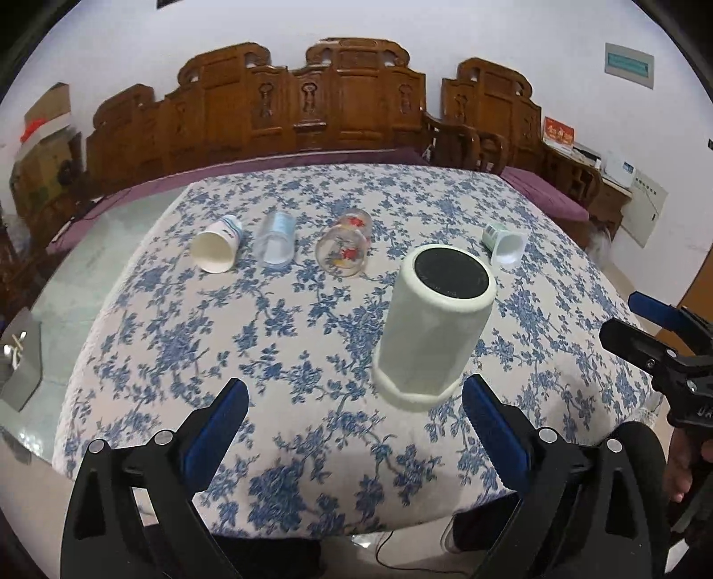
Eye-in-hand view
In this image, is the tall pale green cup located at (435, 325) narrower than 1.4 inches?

no

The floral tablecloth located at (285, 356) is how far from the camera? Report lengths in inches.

The floral tablecloth located at (285, 356) sits about 11.1 inches away.

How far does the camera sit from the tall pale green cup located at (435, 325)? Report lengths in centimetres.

I'd estimate 16.9 centimetres.

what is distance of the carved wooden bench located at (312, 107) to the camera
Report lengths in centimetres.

The camera is 110.8 centimetres from the carved wooden bench located at (312, 107).

